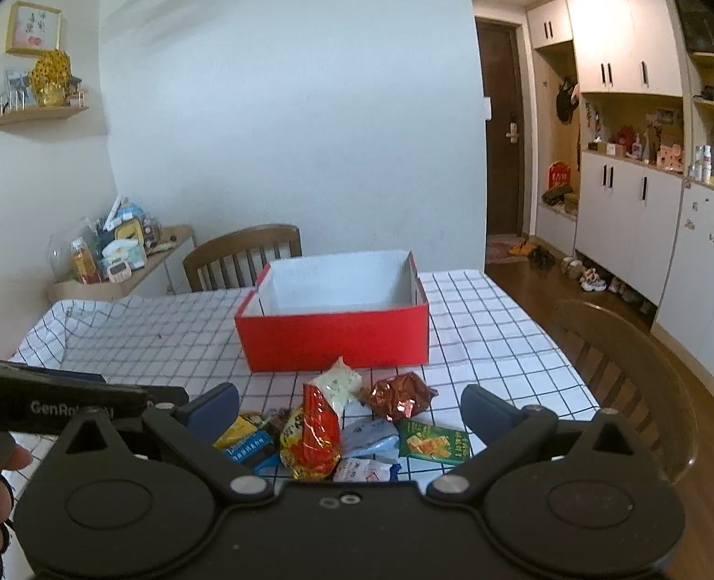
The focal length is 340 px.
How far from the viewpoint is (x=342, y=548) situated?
0.132 ft

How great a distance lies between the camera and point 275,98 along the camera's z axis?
1161 mm

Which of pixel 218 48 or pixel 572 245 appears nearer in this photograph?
pixel 218 48

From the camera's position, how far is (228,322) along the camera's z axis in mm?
676

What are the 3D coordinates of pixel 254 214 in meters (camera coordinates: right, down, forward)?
(-0.426, -0.316, 1.365)

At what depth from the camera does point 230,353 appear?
0.578 m

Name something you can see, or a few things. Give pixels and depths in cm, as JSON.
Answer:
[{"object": "red-and-yellow bag", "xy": [313, 440], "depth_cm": 31.0}]

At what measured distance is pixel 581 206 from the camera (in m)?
2.138

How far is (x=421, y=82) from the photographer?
116.3cm

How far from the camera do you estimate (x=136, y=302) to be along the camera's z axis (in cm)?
80.3

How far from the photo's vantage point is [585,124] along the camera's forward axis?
6.263 ft

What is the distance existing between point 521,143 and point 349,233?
2.319 meters

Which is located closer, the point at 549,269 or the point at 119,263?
the point at 119,263

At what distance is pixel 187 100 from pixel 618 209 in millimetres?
2492

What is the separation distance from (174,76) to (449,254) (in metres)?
1.432

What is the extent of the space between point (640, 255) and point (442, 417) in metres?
2.094

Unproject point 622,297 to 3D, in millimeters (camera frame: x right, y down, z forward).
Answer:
(1883, 26, 1901)

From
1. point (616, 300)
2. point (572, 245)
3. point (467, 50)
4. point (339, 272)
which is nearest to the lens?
point (339, 272)
